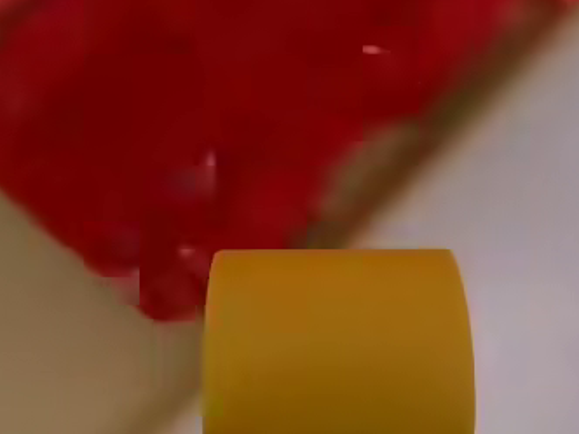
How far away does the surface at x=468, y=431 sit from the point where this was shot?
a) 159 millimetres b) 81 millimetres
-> b) 81 millimetres
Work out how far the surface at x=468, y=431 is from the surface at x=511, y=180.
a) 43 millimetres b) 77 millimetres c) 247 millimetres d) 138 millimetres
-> b) 77 millimetres
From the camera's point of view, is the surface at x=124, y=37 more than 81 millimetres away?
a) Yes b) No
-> a) Yes
